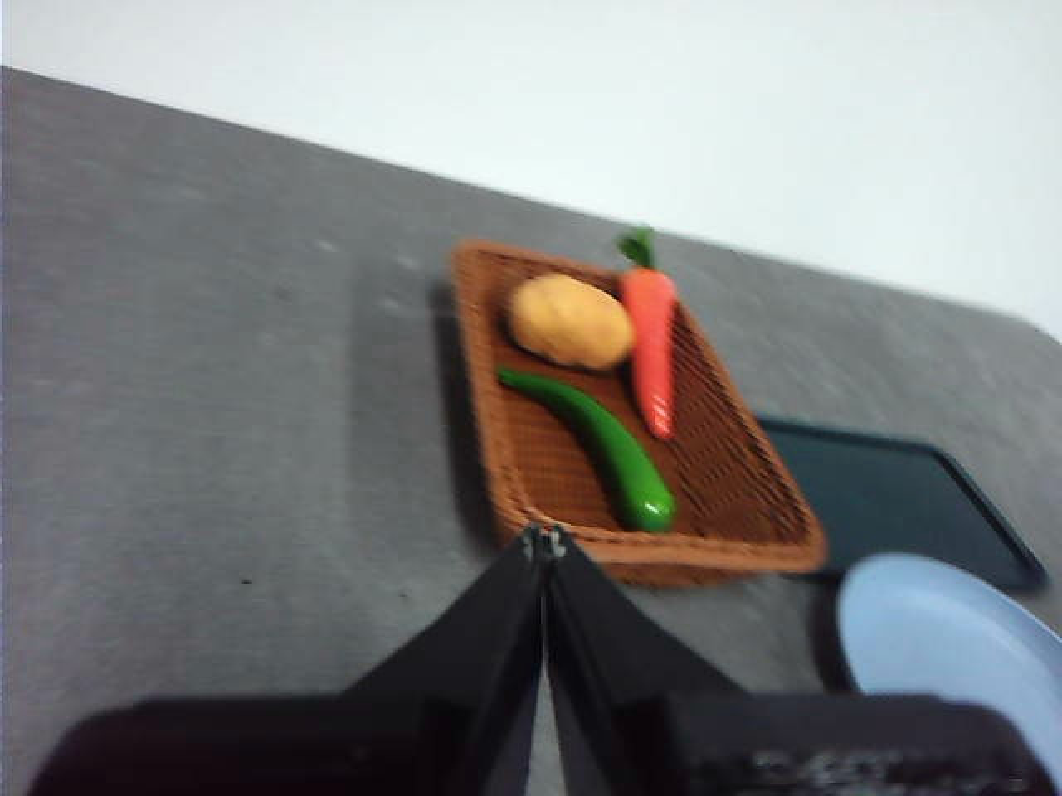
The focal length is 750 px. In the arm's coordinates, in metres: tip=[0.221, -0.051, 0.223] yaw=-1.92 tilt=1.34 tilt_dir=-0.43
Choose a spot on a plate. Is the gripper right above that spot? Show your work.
Plate: pixel (926, 629)
Going straight down, the gripper lands: below the picture
Error right in the picture ~ 0.326 m
Error up in the picture ~ 0.229 m
Picture right, in the arm's axes = (cos(yaw), sin(yaw)) = (cos(-1.92), sin(-1.92)) = (-0.342, -0.940)
Picture up, in the arm's axes = (-sin(yaw), cos(yaw)) = (0.940, -0.342)
Move = error right * picture right + error up * picture up = 0.326 * (-0.342, -0.940) + 0.229 * (0.940, -0.342) = (0.104, -0.385) m
New position = tip + move = (0.221, -0.051) + (0.104, -0.385) = (0.325, -0.436) m
Distance to move = sqrt(0.104**2 + (-0.385)**2) = 0.399 m
Lined up (within 0.02 m)? 0.399 >= 0.02, so no
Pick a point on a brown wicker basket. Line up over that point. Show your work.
Brown wicker basket: pixel (747, 521)
Going straight down, the gripper lands: below the picture
Error right in the picture ~ 0.191 m
Error up in the picture ~ 0.252 m
Picture right, in the arm's axes = (cos(yaw), sin(yaw)) = (cos(-1.92), sin(-1.92)) = (-0.342, -0.940)
Picture up, in the arm's axes = (-sin(yaw), cos(yaw)) = (0.940, -0.342)
Move = error right * picture right + error up * picture up = 0.191 * (-0.342, -0.940) + 0.252 * (0.940, -0.342) = (0.172, -0.266) m
New position = tip + move = (0.221, -0.051) + (0.172, -0.266) = (0.393, -0.317) m
Distance to move = sqrt(0.172**2 + (-0.266)**2) = 0.317 m
Lined up to begin with (within 0.02 m)? 0.317 >= 0.02, so no
